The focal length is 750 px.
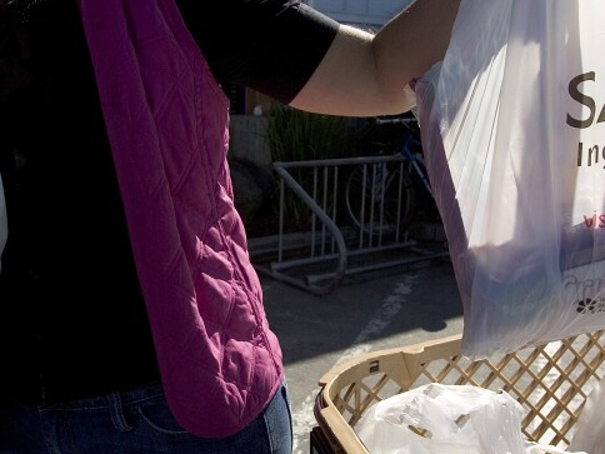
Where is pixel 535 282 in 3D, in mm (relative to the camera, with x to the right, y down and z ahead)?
(303, 72, 981)

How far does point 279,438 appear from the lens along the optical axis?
1.11m

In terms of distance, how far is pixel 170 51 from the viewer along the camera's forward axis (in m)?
0.94

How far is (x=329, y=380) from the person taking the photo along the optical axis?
1323 millimetres

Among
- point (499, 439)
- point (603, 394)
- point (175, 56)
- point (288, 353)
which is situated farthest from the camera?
point (288, 353)

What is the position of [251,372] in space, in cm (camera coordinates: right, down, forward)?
(-7, 20, 104)

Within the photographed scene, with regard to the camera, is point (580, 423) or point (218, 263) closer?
point (218, 263)

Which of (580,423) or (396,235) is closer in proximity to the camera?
(580,423)

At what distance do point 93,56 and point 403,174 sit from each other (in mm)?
5223

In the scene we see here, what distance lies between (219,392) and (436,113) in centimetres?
47

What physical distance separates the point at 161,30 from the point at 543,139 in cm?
52

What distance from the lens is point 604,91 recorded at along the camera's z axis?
3.33 ft

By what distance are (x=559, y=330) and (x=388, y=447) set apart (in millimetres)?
412

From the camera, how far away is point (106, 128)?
0.95 metres

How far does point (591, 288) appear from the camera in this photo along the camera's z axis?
998 mm

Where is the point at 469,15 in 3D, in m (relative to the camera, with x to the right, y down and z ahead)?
(0.21, -0.27, 0.96)

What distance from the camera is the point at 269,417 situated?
1.09 m

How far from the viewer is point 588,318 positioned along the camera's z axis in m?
1.02

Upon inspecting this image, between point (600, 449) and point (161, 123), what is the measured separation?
1.20 meters

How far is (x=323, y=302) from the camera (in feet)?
15.6

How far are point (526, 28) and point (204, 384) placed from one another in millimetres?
631

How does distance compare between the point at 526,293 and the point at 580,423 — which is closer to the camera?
the point at 526,293

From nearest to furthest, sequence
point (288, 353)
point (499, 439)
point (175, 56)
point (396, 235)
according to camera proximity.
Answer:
1. point (175, 56)
2. point (499, 439)
3. point (288, 353)
4. point (396, 235)
